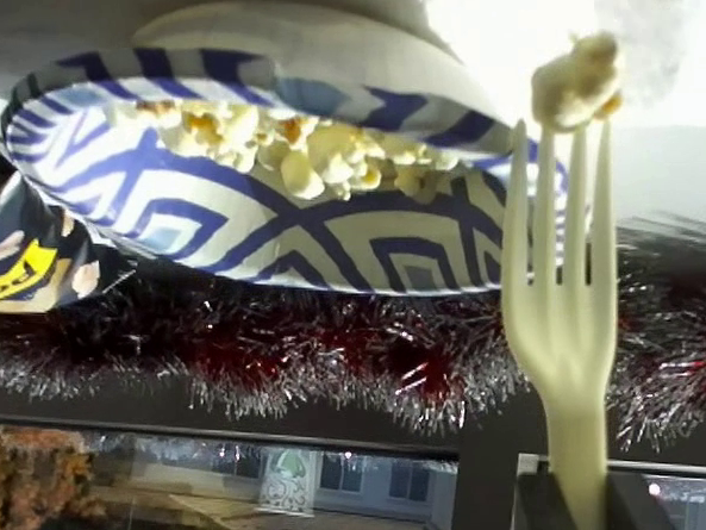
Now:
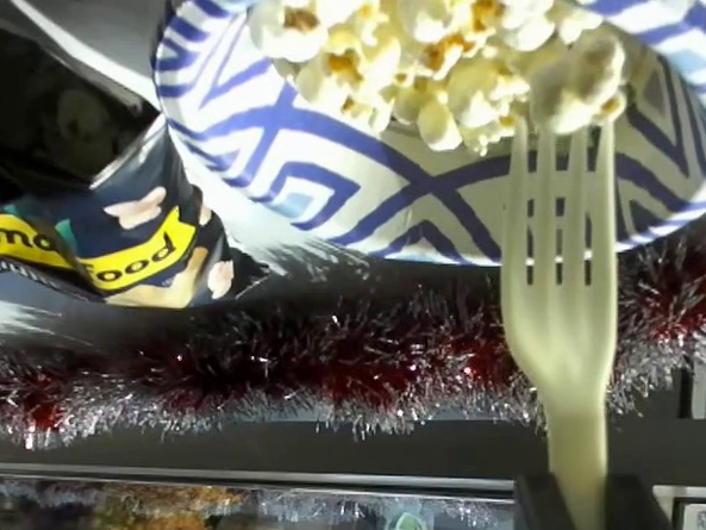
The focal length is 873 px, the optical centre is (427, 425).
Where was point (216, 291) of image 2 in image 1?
[81, 291]
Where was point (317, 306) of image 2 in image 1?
[189, 284]
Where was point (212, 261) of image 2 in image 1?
[76, 266]
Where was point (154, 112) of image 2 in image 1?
[9, 168]
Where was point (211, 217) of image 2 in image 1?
[74, 226]
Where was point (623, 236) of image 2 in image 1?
[478, 282]
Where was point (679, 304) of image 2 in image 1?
hidden
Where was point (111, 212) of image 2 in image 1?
out of view
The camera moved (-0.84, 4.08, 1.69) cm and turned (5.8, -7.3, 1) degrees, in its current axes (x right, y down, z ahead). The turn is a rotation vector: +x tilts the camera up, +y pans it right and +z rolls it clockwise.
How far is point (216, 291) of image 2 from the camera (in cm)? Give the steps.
In image 1: (81, 291)
Lens distortion: small
Corrected for the turn = (81, 291) rotated by (-5.8, 7.3, -1) degrees = (205, 389)
Parallax in y = 389 - 291 = 98 px
Pixels from centre = 389 - 425 = -36 px
Depth = (focal length * move down - pixels from centre * move ahead) / parallax = (873 * 4.08 - (-36) * 1.69) / 98 = (3561.84 - (-60.84)) / 98 = 3622.68 / 98 = 37.0 cm
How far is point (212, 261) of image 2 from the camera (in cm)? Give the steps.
In image 1: (76, 266)
Lens distortion: small
Corrected for the turn = (76, 266) rotated by (-5.8, 7.3, -1) degrees = (201, 366)
Parallax in y = 366 - 261 = 105 px
Pixels from centre = 366 - 425 = -59 px
Depth = (focal length * move down - pixels from centre * move ahead) / parallax = (873 * 4.08 - (-59) * 1.69) / 105 = (3561.84 - (-99.71)) / 105 = 3661.55 / 105 = 34.9 cm
